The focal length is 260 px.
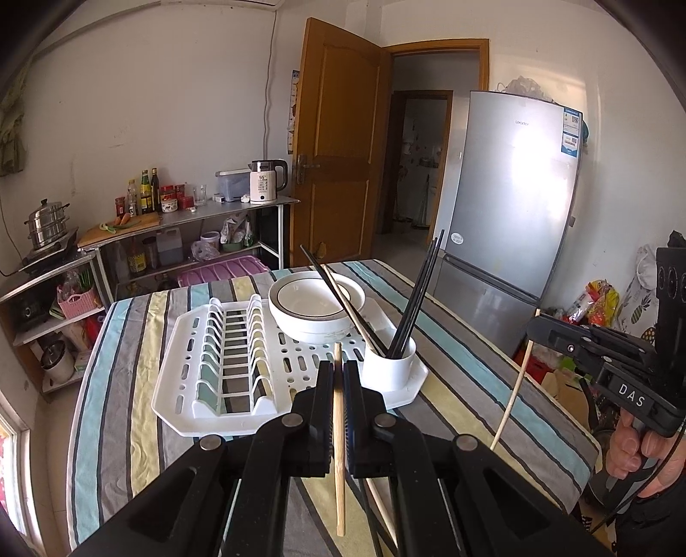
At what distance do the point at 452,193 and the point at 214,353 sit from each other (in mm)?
2967

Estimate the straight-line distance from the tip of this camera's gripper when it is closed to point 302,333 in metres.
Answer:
0.26

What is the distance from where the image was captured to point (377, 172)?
1851 mm

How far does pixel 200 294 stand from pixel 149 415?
0.32 meters

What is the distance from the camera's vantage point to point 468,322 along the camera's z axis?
1111 mm

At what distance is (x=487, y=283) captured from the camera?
3.234ft

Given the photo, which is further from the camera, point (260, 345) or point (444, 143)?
point (444, 143)

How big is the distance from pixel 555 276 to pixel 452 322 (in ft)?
3.87

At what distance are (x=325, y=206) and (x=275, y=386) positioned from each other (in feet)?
5.02

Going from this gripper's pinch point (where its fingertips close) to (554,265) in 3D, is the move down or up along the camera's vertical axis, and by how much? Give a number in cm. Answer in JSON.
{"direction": "up", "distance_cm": 16.6}

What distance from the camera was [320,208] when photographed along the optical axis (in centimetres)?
166.0

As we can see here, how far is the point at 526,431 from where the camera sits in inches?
11.32

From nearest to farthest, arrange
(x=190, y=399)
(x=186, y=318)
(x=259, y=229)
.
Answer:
(x=190, y=399), (x=186, y=318), (x=259, y=229)

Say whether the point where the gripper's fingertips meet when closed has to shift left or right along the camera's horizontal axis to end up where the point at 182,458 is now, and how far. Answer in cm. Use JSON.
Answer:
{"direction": "left", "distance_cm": 4.5}

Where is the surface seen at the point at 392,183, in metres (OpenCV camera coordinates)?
(0.705, -1.563, 3.241)

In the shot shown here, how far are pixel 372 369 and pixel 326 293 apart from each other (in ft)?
0.56

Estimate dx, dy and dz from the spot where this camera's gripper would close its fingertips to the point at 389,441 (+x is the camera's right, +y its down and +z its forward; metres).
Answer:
(0.016, 0.009, -0.058)

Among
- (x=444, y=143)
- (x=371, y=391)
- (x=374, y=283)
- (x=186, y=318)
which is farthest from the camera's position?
(x=444, y=143)

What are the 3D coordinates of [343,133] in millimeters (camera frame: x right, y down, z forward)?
(23, -1087, 1483)

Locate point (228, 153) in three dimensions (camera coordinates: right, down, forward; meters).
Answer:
(-0.713, -0.934, 1.388)

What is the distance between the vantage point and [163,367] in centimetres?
32.8

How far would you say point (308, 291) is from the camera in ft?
1.51

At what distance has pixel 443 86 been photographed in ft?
6.67

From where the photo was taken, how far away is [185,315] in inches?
17.70

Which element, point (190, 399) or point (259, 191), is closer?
point (190, 399)

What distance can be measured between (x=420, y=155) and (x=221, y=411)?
13.767 feet

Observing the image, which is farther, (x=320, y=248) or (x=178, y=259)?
(x=320, y=248)
